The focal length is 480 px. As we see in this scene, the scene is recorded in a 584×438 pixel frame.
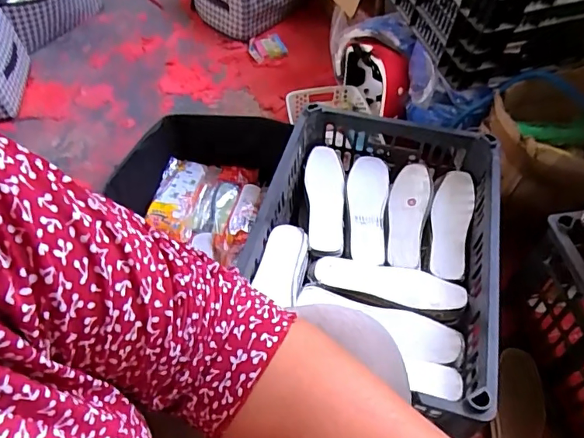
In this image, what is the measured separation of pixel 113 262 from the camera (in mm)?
246

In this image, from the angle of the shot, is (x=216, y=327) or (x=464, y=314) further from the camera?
(x=464, y=314)

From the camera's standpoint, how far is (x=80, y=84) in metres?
1.517

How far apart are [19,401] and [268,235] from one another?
0.551m

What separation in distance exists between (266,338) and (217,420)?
6.1cm

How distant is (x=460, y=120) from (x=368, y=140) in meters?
0.240

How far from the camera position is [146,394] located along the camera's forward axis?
299 mm

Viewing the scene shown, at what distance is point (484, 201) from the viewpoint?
2.587ft

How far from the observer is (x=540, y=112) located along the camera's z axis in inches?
42.88

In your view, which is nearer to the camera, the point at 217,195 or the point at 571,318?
the point at 571,318

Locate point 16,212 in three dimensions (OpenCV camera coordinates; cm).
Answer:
(-11.8, -0.3, 20.1)

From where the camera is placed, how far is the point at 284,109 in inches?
51.24

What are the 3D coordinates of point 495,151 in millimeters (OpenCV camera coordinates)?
(338, -111, 798)

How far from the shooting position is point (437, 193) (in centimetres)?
86.5

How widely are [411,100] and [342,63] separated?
0.279m

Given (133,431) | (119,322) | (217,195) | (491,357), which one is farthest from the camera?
(217,195)

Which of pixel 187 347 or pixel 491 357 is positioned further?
pixel 491 357

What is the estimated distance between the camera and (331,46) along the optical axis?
1265 millimetres

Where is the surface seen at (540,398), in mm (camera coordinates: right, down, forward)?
(402, 291, 784)

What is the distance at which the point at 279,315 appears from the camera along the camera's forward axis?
0.326m

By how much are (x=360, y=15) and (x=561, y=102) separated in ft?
1.958

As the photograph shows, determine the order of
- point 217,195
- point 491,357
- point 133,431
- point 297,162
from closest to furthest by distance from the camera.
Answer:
1. point 133,431
2. point 491,357
3. point 297,162
4. point 217,195

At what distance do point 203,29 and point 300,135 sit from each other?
100.1 cm
